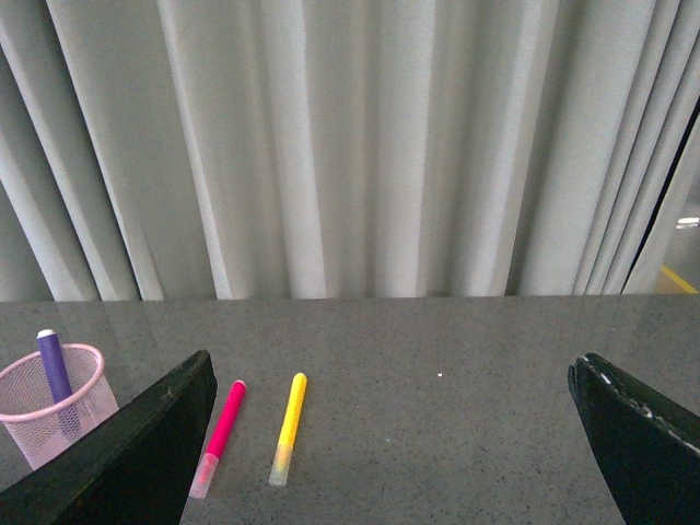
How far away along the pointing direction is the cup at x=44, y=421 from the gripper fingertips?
Approx. 6.4in.
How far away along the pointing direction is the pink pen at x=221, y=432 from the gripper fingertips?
Approx. 8.3in.
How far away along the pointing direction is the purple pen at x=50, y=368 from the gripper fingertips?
Approx. 8.5in.
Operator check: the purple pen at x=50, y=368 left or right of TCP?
Should be left.
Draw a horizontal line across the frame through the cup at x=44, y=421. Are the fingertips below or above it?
In the frame, the fingertips are above the cup at x=44, y=421.
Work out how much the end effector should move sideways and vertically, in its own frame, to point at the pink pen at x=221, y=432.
The alignment correction needed for the pink pen at x=221, y=432 in the gripper's frame is 5.3in left and 11.1in down.
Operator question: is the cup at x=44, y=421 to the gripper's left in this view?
Yes
